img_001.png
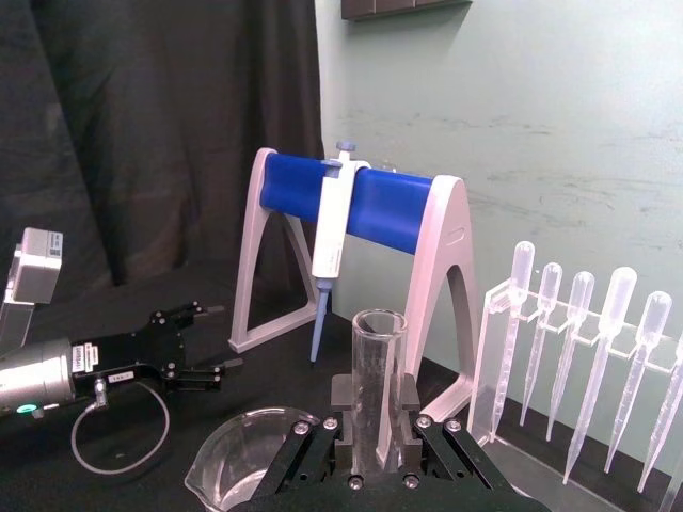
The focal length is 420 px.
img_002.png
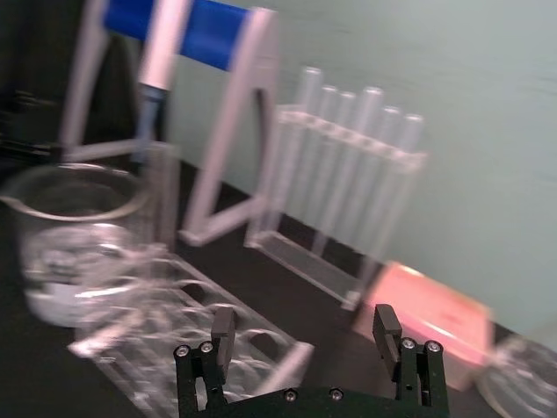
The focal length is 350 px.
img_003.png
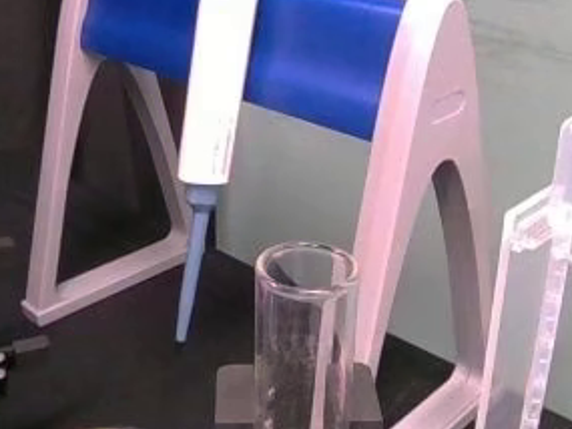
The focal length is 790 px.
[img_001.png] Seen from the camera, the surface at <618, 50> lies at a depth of five hundred fifty-six millimetres.
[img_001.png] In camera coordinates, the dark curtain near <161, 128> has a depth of seven hundred sixty-seven millimetres.
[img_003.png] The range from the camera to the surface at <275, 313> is one hundred forty millimetres.
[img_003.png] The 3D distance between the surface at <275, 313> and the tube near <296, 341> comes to six millimetres.
